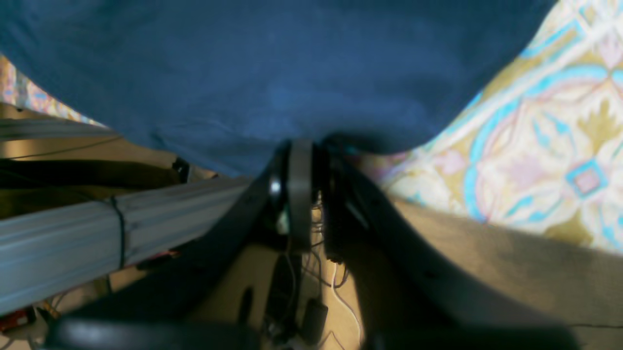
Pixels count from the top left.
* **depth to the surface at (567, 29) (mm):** 103
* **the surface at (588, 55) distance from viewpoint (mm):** 102
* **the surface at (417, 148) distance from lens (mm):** 133
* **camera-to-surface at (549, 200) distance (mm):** 115
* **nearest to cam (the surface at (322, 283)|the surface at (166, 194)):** surface at (166, 194)
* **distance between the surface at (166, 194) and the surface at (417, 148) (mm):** 314
